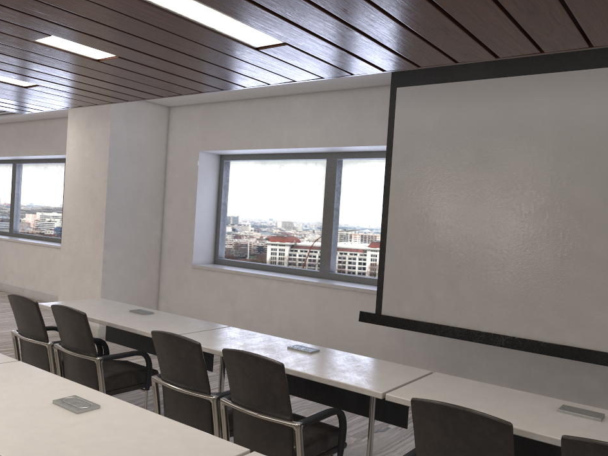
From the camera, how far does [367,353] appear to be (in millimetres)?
5643

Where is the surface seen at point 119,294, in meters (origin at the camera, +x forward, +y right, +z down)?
(7.02, -2.27, 0.82)

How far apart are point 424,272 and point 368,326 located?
1236 mm

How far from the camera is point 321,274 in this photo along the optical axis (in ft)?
21.1

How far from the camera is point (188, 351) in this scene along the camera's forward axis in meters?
2.88

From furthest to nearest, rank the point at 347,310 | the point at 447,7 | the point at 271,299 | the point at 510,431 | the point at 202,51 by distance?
1. the point at 271,299
2. the point at 347,310
3. the point at 202,51
4. the point at 447,7
5. the point at 510,431

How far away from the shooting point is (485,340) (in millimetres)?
4313

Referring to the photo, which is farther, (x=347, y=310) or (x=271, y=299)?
(x=271, y=299)

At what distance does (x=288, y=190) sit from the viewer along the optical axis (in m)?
6.82

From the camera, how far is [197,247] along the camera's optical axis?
283 inches

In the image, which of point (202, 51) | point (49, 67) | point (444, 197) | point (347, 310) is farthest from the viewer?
point (347, 310)

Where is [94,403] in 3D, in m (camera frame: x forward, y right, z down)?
(2.22, -0.82, 0.68)

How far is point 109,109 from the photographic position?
6.80m

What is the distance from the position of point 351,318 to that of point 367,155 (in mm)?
1744

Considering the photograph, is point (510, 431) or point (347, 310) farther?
point (347, 310)

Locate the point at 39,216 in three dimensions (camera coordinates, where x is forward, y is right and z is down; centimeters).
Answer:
(1009, -468, -21)

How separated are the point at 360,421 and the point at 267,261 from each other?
286cm

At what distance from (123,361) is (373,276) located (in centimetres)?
294

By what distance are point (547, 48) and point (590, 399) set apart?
2.97 meters

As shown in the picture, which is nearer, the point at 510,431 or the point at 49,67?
the point at 510,431

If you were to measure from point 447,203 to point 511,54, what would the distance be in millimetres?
1769

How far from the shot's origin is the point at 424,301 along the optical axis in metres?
4.63

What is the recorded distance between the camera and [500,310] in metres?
4.27
